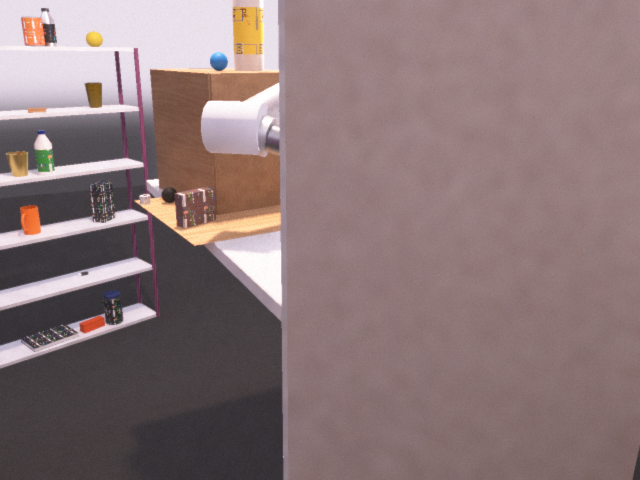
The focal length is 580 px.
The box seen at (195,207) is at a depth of 1.3 m.
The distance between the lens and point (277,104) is 1.2 m.
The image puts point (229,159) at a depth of 1.3 m.
